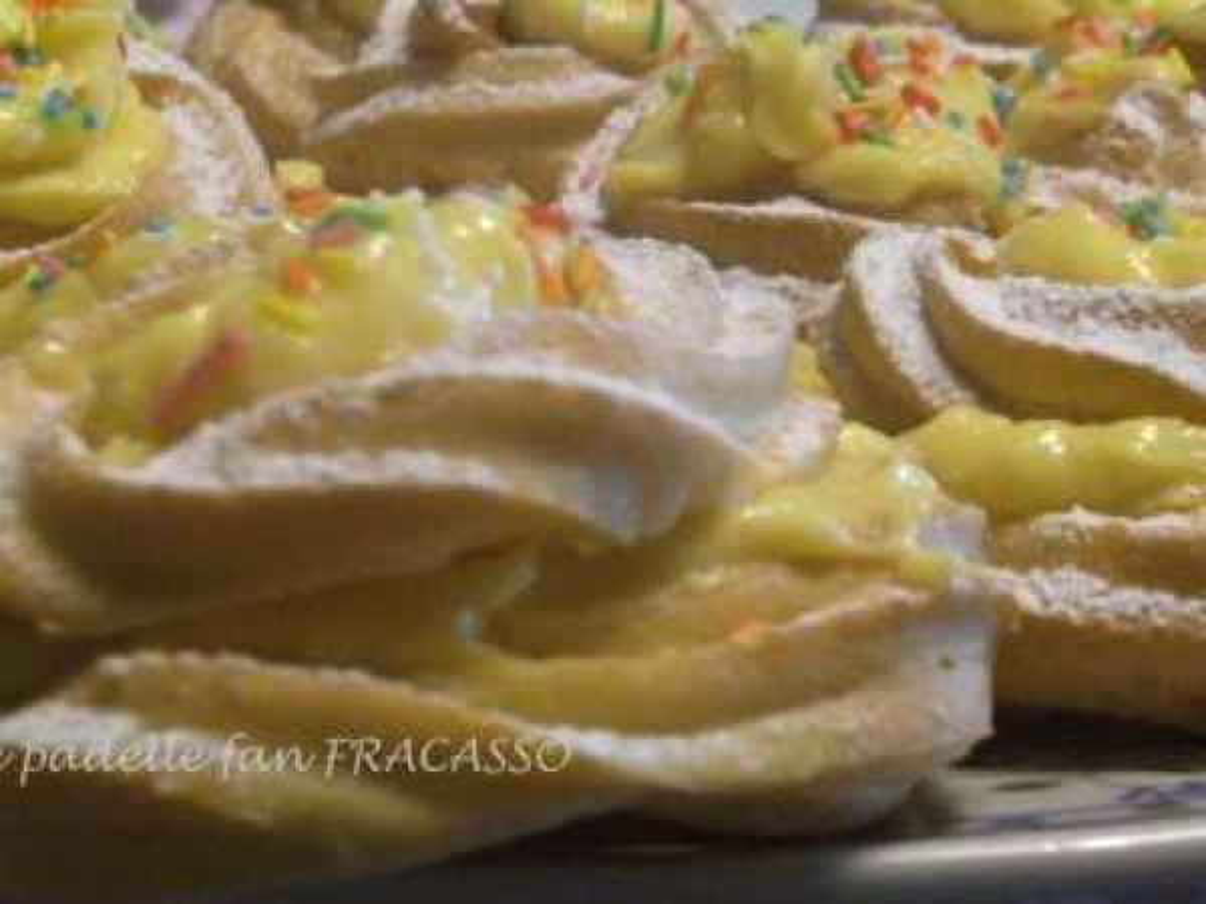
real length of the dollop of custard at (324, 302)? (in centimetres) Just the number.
3.3

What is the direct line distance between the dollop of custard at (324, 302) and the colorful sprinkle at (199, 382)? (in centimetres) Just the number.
0.9

